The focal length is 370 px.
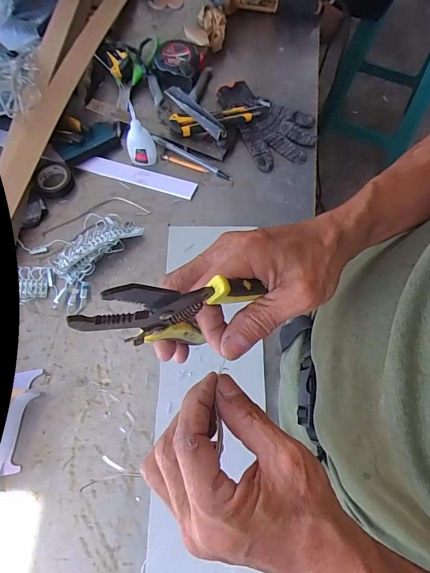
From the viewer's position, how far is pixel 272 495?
0.194 metres

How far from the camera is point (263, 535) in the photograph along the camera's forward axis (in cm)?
18.4

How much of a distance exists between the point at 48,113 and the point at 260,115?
353mm

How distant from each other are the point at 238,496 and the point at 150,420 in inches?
11.74

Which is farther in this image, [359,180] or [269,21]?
[359,180]

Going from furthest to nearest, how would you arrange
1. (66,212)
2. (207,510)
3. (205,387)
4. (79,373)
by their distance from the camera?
(66,212)
(79,373)
(205,387)
(207,510)

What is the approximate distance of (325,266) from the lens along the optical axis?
0.237 metres

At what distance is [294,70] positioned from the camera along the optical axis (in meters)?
0.706

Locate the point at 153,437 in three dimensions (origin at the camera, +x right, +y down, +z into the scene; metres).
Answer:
(-0.077, 0.188, 0.456)

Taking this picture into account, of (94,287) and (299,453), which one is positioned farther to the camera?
(94,287)

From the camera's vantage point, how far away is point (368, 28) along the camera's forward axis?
46.06 inches

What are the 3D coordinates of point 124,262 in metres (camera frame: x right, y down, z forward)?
(-0.137, -0.036, 0.554)

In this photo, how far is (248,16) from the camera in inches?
29.01

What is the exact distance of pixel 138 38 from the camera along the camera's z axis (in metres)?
0.732

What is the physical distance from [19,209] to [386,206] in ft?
1.726

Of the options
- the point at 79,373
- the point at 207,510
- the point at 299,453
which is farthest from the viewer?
the point at 79,373

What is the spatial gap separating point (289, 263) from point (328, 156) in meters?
1.434

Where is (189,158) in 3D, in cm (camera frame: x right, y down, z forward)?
(-4.3, -21.3, 61.1)

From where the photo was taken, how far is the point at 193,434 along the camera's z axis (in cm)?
20.6

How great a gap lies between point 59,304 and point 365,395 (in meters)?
0.419

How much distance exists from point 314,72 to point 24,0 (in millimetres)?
585

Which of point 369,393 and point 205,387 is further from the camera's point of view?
point 369,393

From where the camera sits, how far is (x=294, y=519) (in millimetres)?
189
